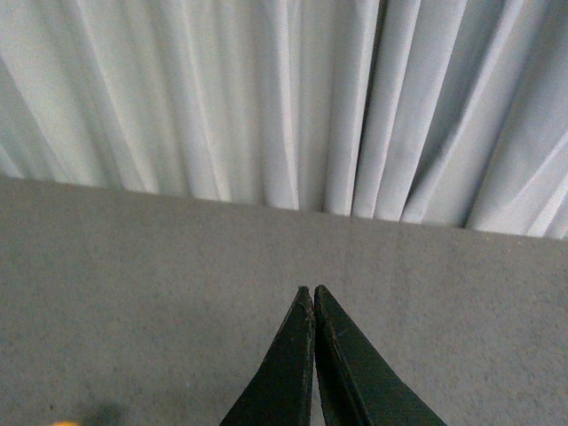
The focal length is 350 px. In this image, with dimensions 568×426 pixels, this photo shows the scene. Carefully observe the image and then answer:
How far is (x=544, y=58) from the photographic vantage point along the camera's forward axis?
15.40 inches

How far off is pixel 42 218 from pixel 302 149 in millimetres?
443

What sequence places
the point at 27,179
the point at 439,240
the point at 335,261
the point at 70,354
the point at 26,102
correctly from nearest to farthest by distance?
the point at 70,354 < the point at 335,261 < the point at 439,240 < the point at 26,102 < the point at 27,179

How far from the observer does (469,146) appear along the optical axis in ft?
1.560

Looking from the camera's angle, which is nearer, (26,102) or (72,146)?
(26,102)

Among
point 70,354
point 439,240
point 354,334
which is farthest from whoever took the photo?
point 439,240

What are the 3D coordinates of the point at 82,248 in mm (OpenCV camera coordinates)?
(-297, 45, 516)

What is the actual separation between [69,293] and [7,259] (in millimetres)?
139

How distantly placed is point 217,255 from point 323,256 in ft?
0.490

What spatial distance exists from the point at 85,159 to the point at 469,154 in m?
0.646

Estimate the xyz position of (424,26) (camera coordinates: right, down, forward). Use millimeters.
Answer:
(153, -208, 381)

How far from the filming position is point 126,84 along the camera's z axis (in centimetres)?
53.8

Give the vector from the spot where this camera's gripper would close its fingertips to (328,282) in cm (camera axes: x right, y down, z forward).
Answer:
(5.0, 6.2, 35.6)

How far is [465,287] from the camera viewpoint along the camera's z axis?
17.44 inches

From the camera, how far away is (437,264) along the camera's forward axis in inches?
18.86

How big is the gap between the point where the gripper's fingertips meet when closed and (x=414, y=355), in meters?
0.318

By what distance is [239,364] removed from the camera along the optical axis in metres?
0.359

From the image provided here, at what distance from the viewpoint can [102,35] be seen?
0.489m

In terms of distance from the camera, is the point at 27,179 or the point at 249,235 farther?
the point at 27,179

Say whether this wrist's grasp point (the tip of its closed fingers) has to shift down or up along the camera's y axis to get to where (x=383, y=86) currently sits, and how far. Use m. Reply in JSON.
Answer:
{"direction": "up", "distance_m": 0.184}

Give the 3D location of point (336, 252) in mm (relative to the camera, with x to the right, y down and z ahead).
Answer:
(75, 50, 504)

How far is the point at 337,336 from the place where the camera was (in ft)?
0.251

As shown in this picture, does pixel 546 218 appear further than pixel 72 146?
No

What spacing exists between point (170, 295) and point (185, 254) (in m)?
0.079

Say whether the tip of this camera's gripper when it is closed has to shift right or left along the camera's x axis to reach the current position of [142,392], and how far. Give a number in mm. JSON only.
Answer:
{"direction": "left", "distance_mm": 143}

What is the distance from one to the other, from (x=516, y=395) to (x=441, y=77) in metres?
0.339

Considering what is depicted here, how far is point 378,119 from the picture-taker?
18.24 inches
